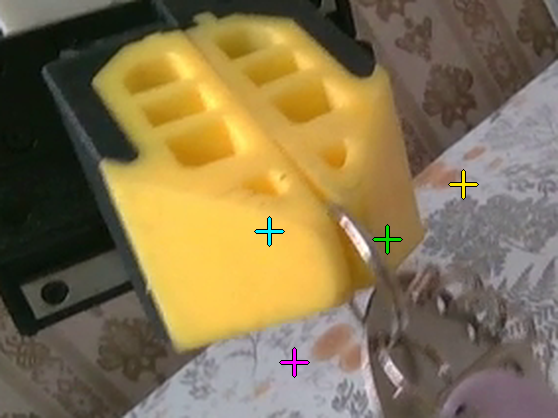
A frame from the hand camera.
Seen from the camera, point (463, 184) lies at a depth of 68.5cm.
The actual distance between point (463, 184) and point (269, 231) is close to 59.5cm.
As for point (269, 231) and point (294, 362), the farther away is point (294, 362).
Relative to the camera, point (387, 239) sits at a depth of 12.1cm.
